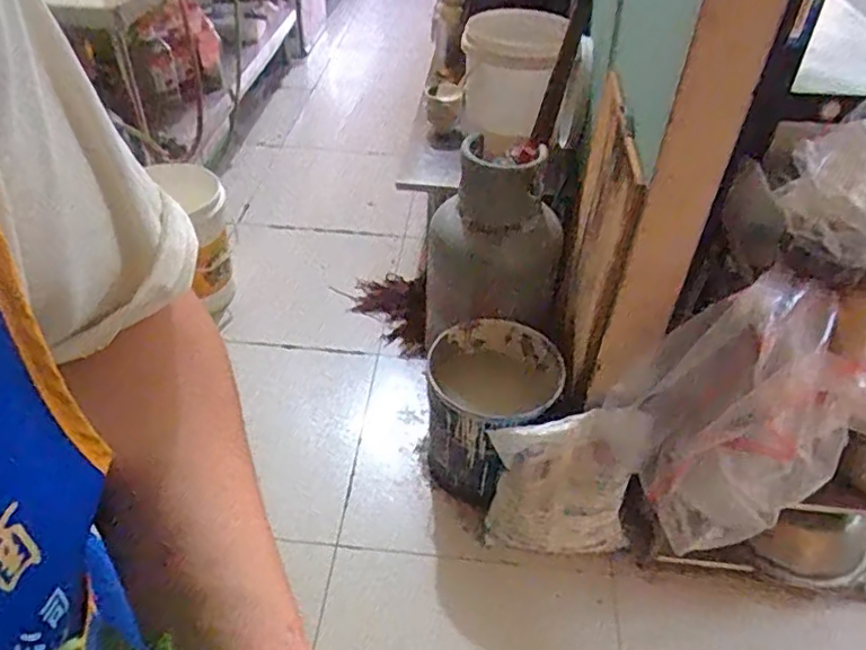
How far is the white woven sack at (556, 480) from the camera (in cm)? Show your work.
Edges: (488, 435), (646, 435)
Physical span ≈ 31.0 cm
Span in pixels = 646 - 488 = 158 px
Focal length ≈ 670 px
Depth = focal length · physical span / span in pixels = 670 · 31.0 / 158 = 131.5 cm
